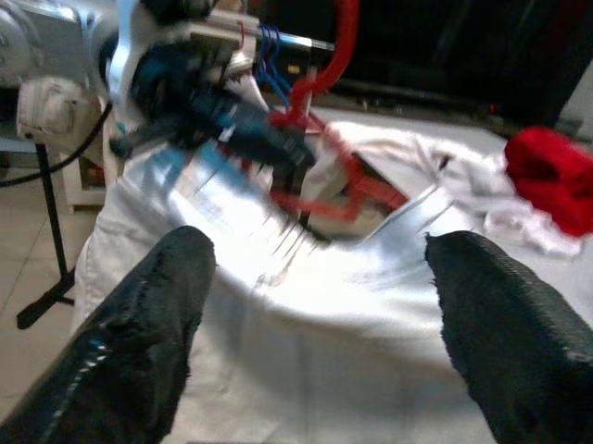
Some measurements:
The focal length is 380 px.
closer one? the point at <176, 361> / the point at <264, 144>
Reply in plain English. Measured from the camera, the closer of the point at <176, 361> and the point at <264, 144> is the point at <176, 361>.
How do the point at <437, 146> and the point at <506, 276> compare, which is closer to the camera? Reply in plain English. From the camera's viewpoint, the closer of the point at <437, 146> and the point at <506, 276> is the point at <506, 276>.
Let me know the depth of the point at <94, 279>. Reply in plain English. The point at <94, 279> appears at a camera distance of 0.303 m.
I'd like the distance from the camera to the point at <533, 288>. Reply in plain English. The point at <533, 288> is at a depth of 0.069 m.
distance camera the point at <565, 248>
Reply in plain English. The camera sees the point at <565, 248> at a depth of 0.621 m.
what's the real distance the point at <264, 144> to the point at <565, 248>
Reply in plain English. The direct distance between the point at <264, 144> and the point at <565, 248> works out to 0.639 m.
